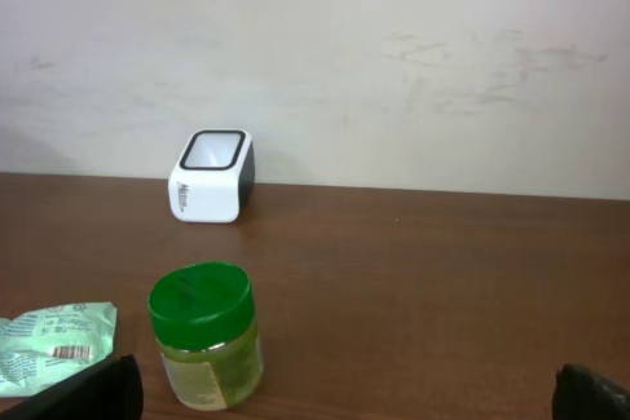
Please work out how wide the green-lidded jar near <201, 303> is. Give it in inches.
2.4 in.

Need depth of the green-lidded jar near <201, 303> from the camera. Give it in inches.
10.2 in.

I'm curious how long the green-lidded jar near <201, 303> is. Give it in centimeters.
10.0 cm.

